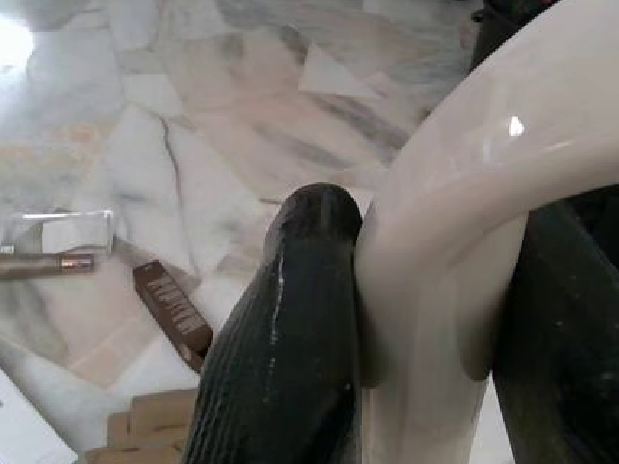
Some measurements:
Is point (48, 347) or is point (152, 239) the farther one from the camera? point (152, 239)
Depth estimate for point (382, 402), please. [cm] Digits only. 8.4
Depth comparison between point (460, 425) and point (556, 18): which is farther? point (460, 425)
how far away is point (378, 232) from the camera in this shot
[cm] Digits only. 6.8
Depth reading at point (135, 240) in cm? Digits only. 98.6
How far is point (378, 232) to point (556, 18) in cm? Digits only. 3.2
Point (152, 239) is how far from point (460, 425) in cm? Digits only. 94.5
